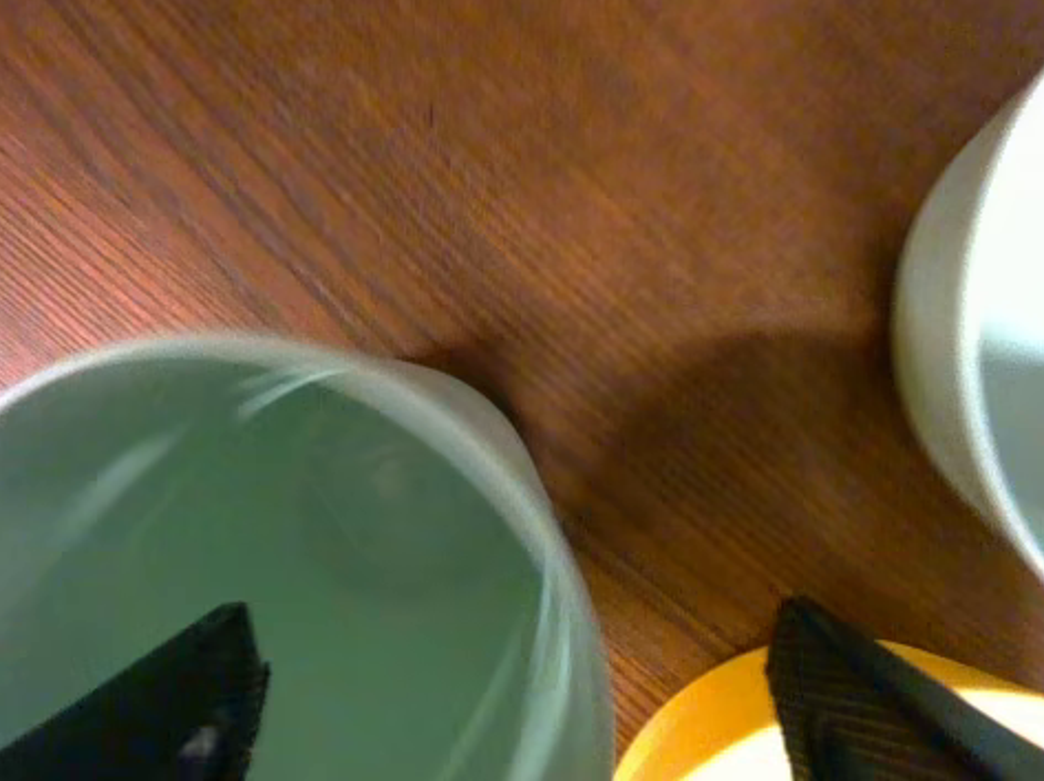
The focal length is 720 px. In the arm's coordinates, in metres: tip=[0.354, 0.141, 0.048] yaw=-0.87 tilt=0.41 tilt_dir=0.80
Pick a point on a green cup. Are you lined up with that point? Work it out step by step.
Green cup: pixel (283, 475)
Spot straight below the gripper: (529, 531)
Error right in the image ≈ -0.051 m
Error up in the image ≈ 0.013 m
Image right, in the arm's axes = (cos(yaw), sin(yaw)) = (cos(-0.87), sin(-0.87)) = (0.645, -0.764)
Image up, in the arm's axes = (-sin(yaw), cos(yaw)) = (0.764, 0.645)
Move = error right × image right + error up × image up = -0.051 × (0.645, -0.764) + 0.013 × (0.764, 0.645) = (-0.023, 0.047) m
Goal = tip + move = (0.354, 0.141) + (-0.023, 0.047) = (0.331, 0.188) m
Distance to move = √((-0.023)² + 0.047²) = 0.052 m
Lined up (within 0.02 m)? 0.052 ≥ 0.02, so no
